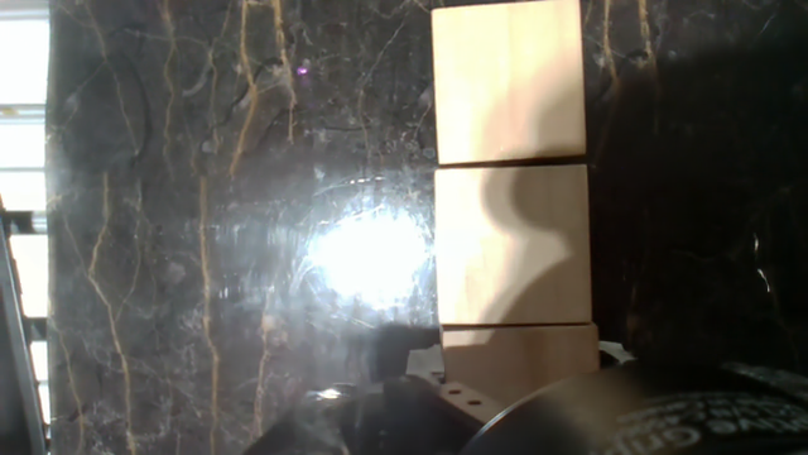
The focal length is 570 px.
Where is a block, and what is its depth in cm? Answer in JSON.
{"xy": [506, 44], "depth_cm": 18.4}
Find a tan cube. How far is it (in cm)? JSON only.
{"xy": [506, 360], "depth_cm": 18.3}
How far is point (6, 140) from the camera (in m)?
0.240
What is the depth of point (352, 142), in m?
0.234
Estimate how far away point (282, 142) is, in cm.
23.5
